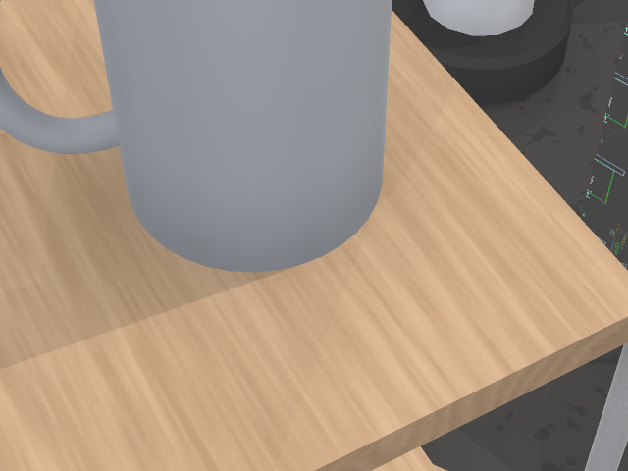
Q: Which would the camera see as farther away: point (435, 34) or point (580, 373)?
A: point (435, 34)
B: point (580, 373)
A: A
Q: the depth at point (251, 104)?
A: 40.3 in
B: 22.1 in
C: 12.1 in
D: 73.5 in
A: C
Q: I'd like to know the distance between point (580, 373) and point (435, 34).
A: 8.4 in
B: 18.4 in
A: A
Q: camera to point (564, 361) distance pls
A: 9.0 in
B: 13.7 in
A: B
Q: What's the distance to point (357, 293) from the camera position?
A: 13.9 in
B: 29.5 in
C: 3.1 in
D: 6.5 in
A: A
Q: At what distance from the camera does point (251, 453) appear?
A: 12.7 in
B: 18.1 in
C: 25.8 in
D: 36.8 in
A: A
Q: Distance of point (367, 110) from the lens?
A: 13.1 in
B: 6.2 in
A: A
